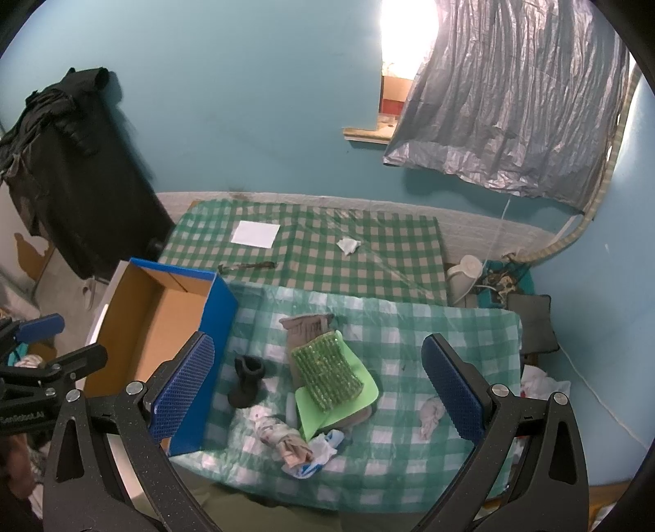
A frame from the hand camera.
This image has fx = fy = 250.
Query: the depth at the spot at pixel x=215, y=314? Round it.
Result: Depth: 0.39 m.
Query: Give me the range from the camera to the white paper seen at x=256, y=234. Round it.
Result: 1.00 m or so.
Query: Given 0.22 m, is the green checked cloth seen at x=393, y=327 nearer the camera than that?
Result: no
Query: What depth would a depth sensor at the camera report for the beige cloth seen at x=305, y=327? Round it.
Result: It's about 0.38 m away.
Query: Please tell me the depth of the white kettle seen at x=467, y=270 as seen from the camera. Round it.
Result: I'd say 0.98 m.
Query: Depth check: which is nearer the camera, the crumpled tissue seen at x=348, y=246 or the spot at pixel x=364, y=79?
Result: Going with the spot at pixel x=364, y=79.
Query: which one closer to camera, the black sock seen at x=247, y=381 or the open cardboard box seen at x=156, y=311?
Result: The nearer one is the black sock.
Query: Distance of the spot at pixel x=216, y=247 from the lens? Round it.
Result: 1.00 m.
